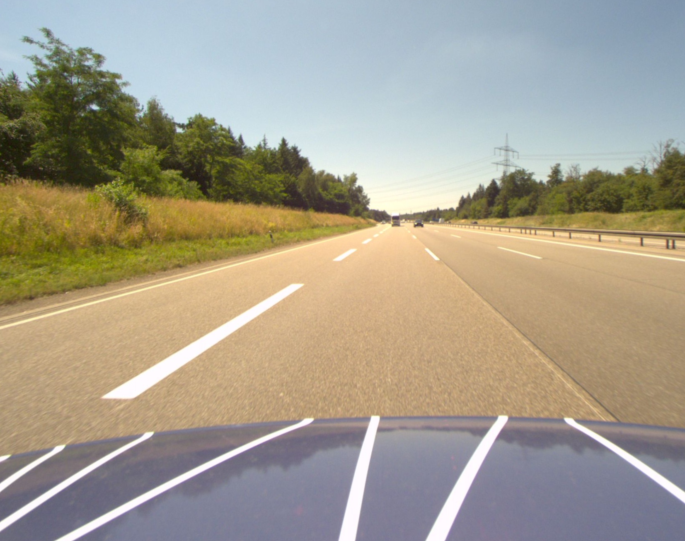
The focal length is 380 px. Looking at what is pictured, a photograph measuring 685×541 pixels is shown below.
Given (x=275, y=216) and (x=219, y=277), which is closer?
(x=219, y=277)

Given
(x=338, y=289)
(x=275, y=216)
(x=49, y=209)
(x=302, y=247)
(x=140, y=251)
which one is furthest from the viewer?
(x=275, y=216)

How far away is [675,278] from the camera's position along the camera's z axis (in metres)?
8.97

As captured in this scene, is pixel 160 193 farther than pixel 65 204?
Yes

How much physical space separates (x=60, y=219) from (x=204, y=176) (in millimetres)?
42474

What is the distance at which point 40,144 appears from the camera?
2553 centimetres

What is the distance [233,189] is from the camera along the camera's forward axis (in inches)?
2615

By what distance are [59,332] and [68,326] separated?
0.33m

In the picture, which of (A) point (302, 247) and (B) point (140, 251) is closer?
(B) point (140, 251)

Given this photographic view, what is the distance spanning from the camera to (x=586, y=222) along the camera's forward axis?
6420 cm

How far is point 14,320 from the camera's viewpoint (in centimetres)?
768

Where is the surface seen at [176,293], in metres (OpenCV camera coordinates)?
(-3.97, 0.50, 9.73)

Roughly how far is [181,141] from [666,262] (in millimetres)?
57562

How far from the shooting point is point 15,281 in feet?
31.3

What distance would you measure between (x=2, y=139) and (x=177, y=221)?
17123mm

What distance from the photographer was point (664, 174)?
62.7 m

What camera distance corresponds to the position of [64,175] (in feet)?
83.6

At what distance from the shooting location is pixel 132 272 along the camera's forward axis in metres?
12.1

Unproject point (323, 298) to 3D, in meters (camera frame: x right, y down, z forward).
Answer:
(-0.36, 0.56, 8.46)

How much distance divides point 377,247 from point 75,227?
14.7m

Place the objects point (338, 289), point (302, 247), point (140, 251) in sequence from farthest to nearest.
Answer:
point (302, 247) > point (140, 251) > point (338, 289)

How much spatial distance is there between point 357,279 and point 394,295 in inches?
97.0

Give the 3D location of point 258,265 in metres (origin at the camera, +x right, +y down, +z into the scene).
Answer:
(-3.24, -0.27, 15.36)
